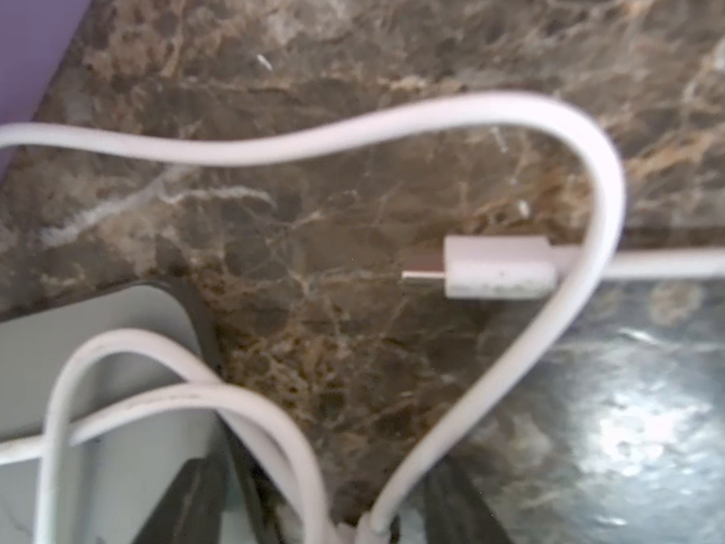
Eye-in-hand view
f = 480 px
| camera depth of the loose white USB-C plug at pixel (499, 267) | 8.8 centimeters |
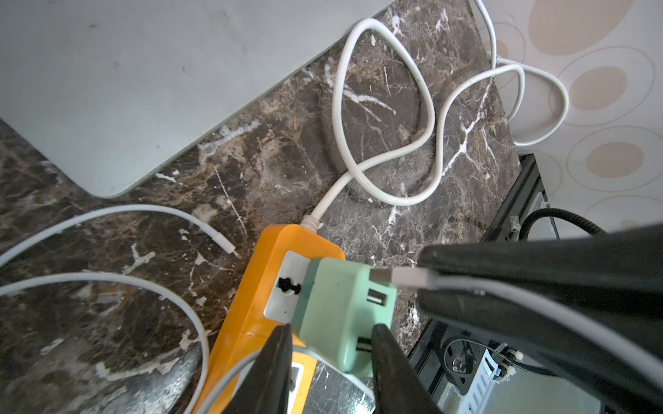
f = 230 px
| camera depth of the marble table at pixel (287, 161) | 16.5 centimeters |
